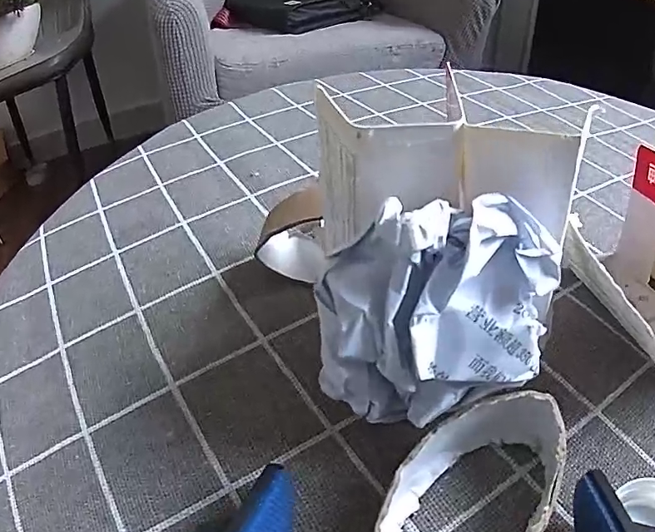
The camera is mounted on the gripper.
proximity winner the grey checked cloth near (x=88, y=392) vs the crumpled paper ball near (x=438, y=309) = The crumpled paper ball.
camera range to the spot at pixel (x=91, y=452) = 13.3 cm.
spatial distance the spot at pixel (x=287, y=293) to the grey checked cloth near (x=88, y=392) = 7.6 cm.
the opened white box near (x=438, y=168) camera distance = 11.1 cm.
shallower of the grey armchair near (x=340, y=48) and the spot at pixel (x=636, y=131) = The spot at pixel (x=636, y=131).
estimated depth of the spot at pixel (x=560, y=348) = 14.8 cm.
sensor-to-spot at pixel (x=181, y=499) distance = 12.1 cm.
